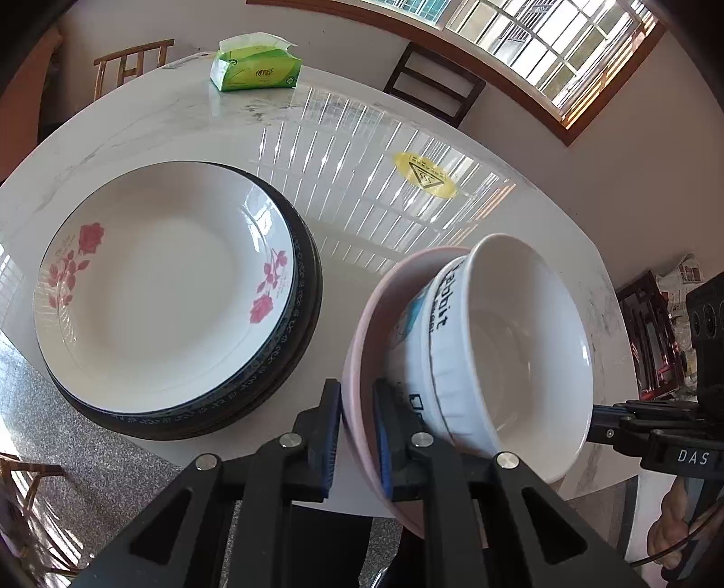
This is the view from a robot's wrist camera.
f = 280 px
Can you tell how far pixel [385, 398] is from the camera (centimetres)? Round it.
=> Roughly 10 cm.
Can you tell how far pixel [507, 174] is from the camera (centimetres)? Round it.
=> Roughly 51 cm.
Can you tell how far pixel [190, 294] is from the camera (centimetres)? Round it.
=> Roughly 15 cm.
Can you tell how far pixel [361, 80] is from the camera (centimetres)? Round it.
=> Roughly 82 cm.
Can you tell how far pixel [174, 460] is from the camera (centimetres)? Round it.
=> Roughly 11 cm.
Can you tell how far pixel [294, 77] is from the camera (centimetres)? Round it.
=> Roughly 33 cm.
